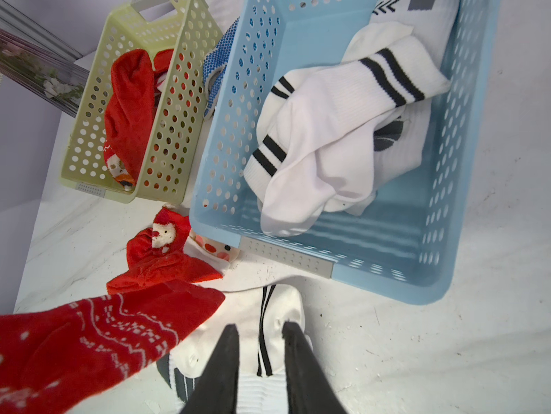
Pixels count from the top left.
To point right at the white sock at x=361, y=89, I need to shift 92 millimetres to the right and 79 millimetres up.
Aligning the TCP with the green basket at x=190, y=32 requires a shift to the left.
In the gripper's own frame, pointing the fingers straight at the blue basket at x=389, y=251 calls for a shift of 122 millimetres to the right and 50 millimetres down.
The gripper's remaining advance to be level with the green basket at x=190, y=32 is 316 millimetres.
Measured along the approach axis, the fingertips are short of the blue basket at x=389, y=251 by 118 millimetres.
